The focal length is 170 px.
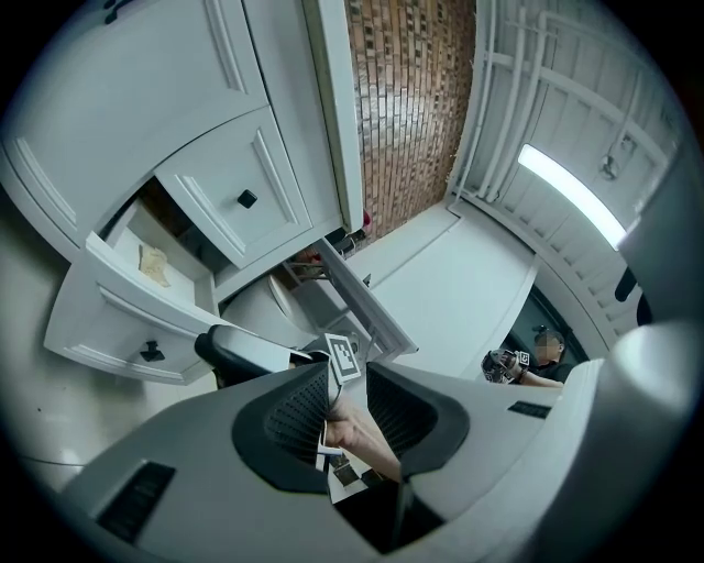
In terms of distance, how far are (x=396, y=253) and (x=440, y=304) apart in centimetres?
60.4

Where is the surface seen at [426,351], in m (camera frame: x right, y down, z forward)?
(0.526, 0.513, 1.070)

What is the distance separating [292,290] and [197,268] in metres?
0.90

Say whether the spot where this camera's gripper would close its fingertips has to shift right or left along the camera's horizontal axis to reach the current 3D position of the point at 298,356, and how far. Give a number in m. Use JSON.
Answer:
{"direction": "left", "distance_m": 0.066}

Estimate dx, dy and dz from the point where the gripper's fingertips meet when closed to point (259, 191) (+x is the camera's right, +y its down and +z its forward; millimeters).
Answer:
(-194, -228, 173)

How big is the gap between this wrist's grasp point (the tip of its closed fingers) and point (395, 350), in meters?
0.62

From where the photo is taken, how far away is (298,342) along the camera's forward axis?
61.8 centimetres

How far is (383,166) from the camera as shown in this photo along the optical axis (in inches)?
39.83

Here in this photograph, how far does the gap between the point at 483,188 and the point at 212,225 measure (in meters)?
2.43

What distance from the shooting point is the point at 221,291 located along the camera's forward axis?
0.37 meters

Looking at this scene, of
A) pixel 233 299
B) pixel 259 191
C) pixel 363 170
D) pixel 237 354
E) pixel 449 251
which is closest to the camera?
pixel 237 354

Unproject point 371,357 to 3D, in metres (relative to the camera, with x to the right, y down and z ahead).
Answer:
(0.097, 0.404, 0.800)

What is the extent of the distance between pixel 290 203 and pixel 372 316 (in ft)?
1.71

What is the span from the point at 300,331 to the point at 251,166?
1.882 ft

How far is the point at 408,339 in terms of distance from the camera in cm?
52.9

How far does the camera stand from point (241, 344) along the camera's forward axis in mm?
125

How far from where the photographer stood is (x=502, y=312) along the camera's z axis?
44.02 inches

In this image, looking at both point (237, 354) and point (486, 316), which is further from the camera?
point (486, 316)

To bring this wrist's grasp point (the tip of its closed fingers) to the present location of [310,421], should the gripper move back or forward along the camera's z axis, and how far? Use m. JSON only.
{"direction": "back", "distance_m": 0.028}

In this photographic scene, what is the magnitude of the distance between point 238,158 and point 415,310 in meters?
1.30

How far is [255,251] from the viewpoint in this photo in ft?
1.21

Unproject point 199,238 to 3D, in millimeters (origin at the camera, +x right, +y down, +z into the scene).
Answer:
(-468, -127, 396)

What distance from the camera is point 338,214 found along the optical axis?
17.82 inches

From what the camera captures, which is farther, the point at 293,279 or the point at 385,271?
the point at 385,271

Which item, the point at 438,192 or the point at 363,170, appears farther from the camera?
the point at 438,192

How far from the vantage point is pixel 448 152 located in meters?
1.29

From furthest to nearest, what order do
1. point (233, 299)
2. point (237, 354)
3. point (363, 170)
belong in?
1. point (363, 170)
2. point (233, 299)
3. point (237, 354)
